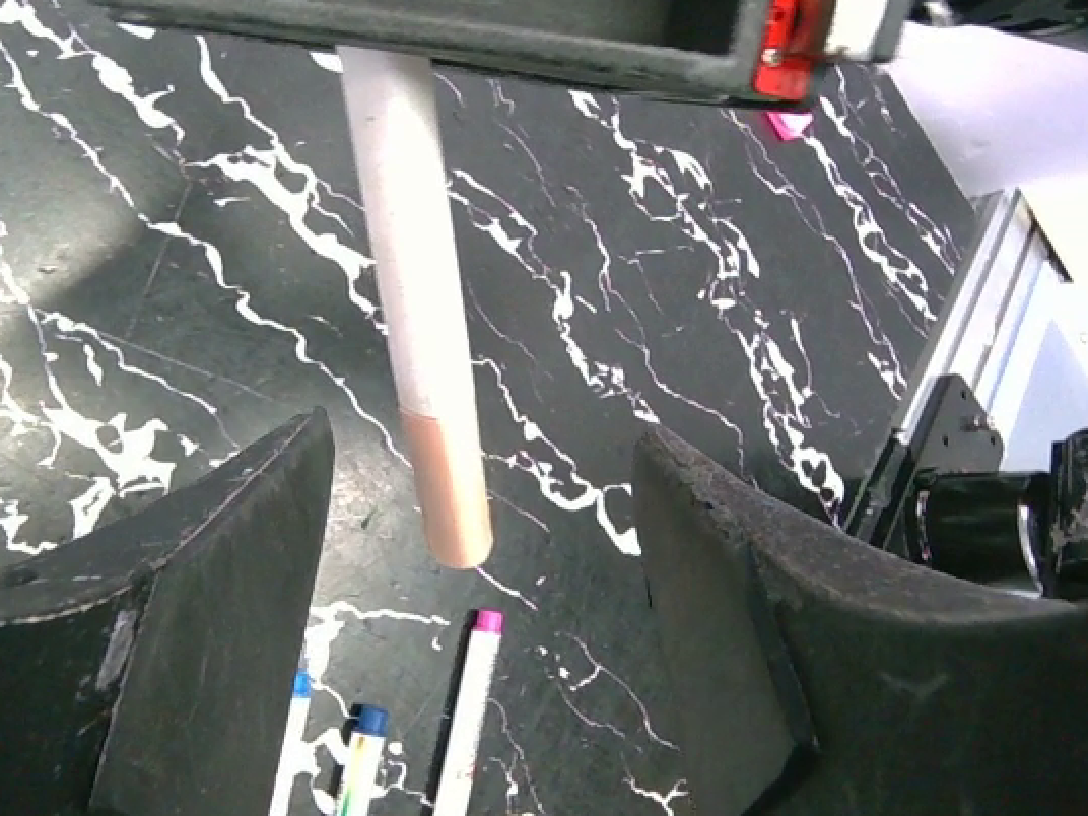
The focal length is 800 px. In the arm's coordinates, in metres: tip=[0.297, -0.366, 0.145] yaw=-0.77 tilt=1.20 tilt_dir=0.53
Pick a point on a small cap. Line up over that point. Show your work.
Small cap: at (488, 622)
Where the gripper would land: (254, 481)
Error right in the image: about 0.084 m
Error up in the image: about -0.047 m
Image right, in the arm's axes = (cos(yaw), sin(yaw)) = (cos(-0.77), sin(-0.77)) = (0.718, -0.696)
Image up, in the arm's axes = (-sin(yaw), cos(yaw)) = (0.696, 0.718)
Move = error right * image right + error up * image up = 0.084 * (0.718, -0.696) + (-0.047) * (0.696, 0.718) = (0.028, -0.092) m
Goal = tip + move = (0.297, -0.366) + (0.028, -0.092) = (0.325, -0.458) m
Length of the move = sqrt(0.028^2 + (-0.092)^2) = 0.096 m
Lined up to begin with (within 0.02 m)? 0.096 >= 0.02, so no
